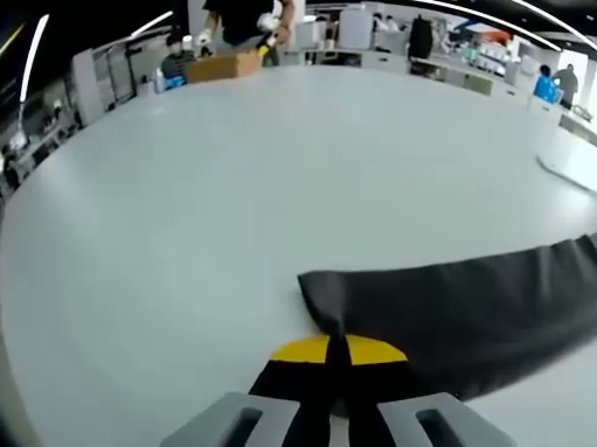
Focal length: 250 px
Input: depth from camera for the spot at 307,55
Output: 89.3 in
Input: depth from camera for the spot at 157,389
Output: 4.6 in
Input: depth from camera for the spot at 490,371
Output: 4.0 in
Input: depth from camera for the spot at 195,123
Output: 18.1 in
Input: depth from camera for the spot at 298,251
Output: 7.5 in
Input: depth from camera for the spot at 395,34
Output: 61.7 in
